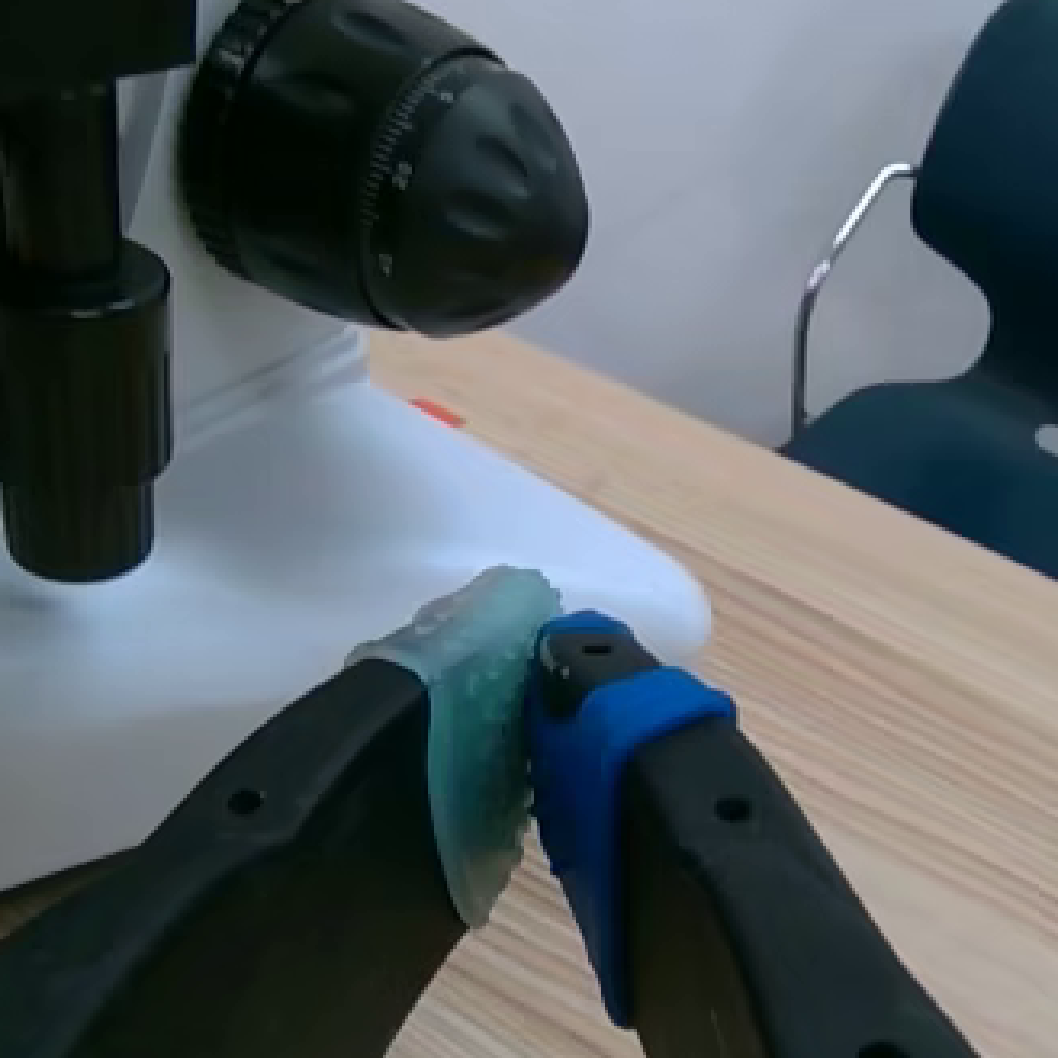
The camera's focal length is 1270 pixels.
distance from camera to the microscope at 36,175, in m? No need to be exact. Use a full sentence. The microscope at 36,175 is at a depth of 0.15 m.
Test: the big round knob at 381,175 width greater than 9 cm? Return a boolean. False
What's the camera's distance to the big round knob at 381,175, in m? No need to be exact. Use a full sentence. Measured from the camera, the big round knob at 381,175 is 0.20 m away.
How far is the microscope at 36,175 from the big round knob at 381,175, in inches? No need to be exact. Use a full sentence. The actual distance between the microscope at 36,175 and the big round knob at 381,175 is close to 2 in.
